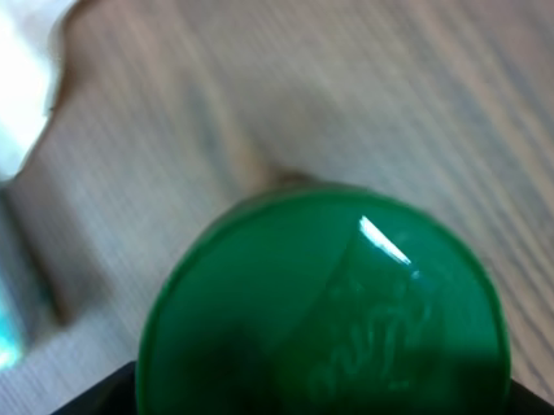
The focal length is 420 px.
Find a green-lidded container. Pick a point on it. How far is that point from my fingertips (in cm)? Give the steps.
Where the fingertips would meet: pixel (321, 386), depth: about 9.5 cm
Green-lidded container: pixel (323, 358), depth: about 7.5 cm
Forward = object depth - fingertip depth = 7.5 - 9.5 = -2.0 cm
Right of the fingertips: about 0.1 cm
Down from the fingertips: about -1.2 cm
Distance = sqrt(forward^2 + right^2 + down^2) = sqrt((-2.0)^2 + 0.1^2 + (-1.2)^2) = 2.3 cm
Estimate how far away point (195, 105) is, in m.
0.145
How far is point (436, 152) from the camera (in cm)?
15.6
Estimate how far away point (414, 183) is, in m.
0.156
